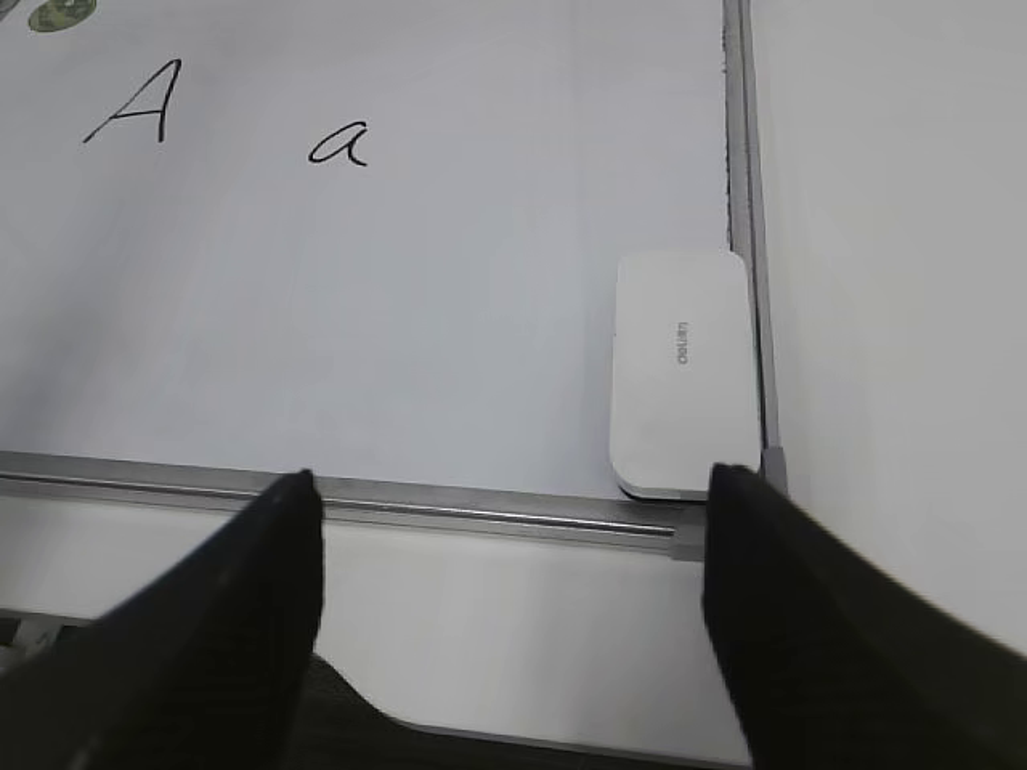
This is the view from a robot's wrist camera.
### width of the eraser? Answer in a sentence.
The span of the eraser from edge to edge is 0.063 m.

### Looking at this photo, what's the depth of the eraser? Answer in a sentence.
In camera coordinates, the eraser has a depth of 0.347 m.

